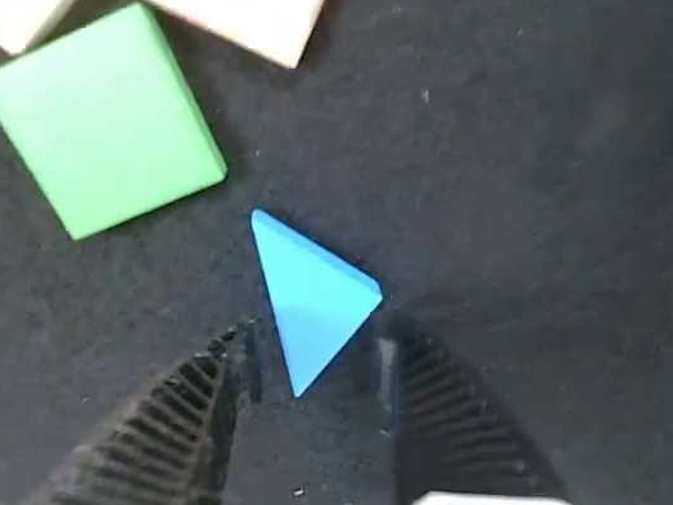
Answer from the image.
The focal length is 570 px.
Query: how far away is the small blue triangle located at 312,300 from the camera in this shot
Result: About 5.3 inches from the camera.
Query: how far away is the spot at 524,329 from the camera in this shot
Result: About 6.4 inches from the camera.
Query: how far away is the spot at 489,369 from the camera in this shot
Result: About 6.6 inches from the camera.
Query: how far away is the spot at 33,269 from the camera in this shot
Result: About 5.5 inches from the camera.
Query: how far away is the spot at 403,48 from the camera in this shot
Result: About 5.2 inches from the camera.
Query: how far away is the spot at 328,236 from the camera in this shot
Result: About 5.7 inches from the camera.
